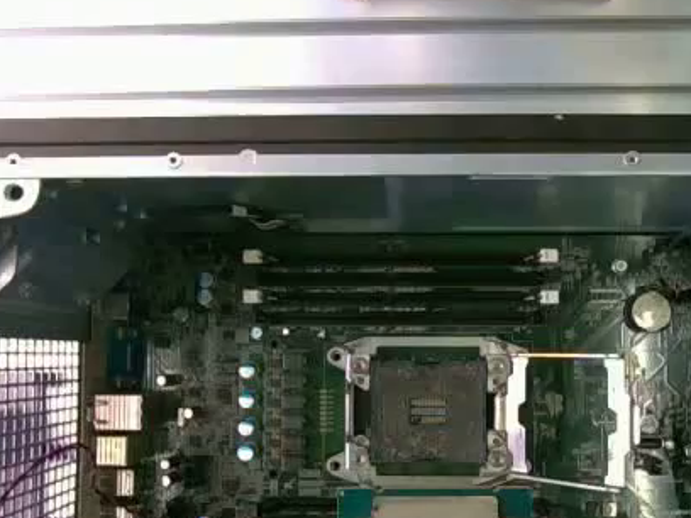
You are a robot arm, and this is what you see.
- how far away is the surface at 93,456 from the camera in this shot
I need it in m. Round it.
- ~0.32 m
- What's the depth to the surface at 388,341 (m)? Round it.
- ~0.34 m
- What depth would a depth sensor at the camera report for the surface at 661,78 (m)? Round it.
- ~0.37 m
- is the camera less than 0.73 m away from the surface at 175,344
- yes
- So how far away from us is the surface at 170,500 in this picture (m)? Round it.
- ~0.34 m
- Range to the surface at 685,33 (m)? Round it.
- ~0.37 m
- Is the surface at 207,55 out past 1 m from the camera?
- no
